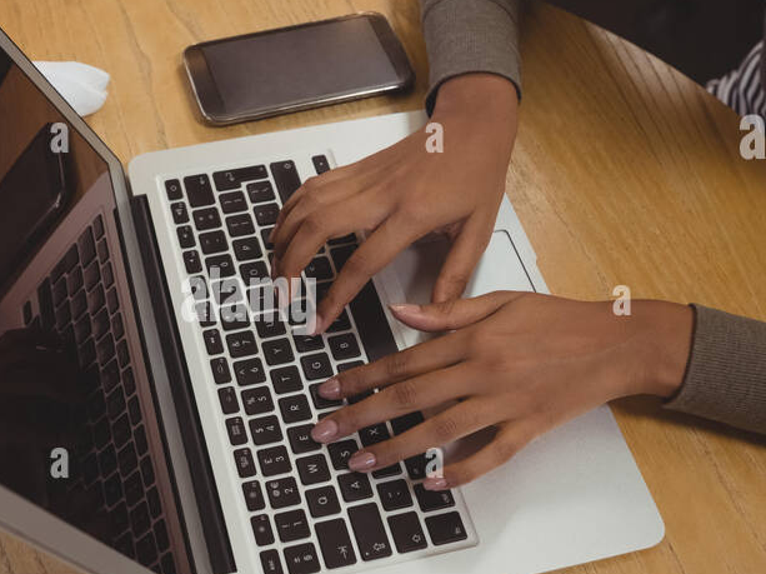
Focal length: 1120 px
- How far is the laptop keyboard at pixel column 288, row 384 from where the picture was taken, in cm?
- 59.4 centimetres.
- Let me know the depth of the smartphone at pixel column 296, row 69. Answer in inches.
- The smartphone at pixel column 296, row 69 sits about 28.3 inches away.
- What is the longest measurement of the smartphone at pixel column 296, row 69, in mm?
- Maybe 141 millimetres.
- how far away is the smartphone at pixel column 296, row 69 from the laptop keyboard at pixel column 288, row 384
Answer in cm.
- Approximately 23.6 centimetres.
